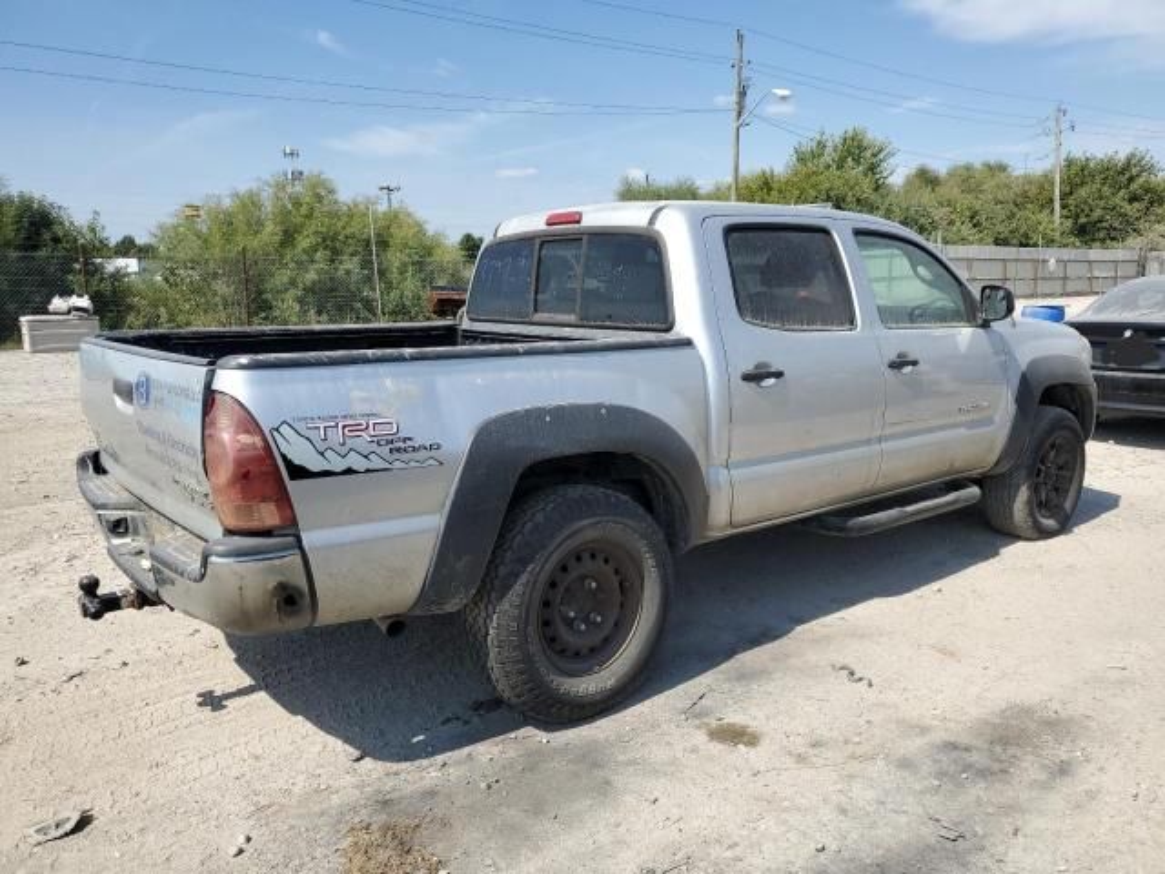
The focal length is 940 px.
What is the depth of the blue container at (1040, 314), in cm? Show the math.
Edges: (1020, 313), (1065, 313)
True size ≈ 40.5 cm
Size in pixels = 1065 - 1020 = 45 px
Distance from the camera = focal length × true size / size in pixels = 940 × 40.5 / 45 = 846.0 cm
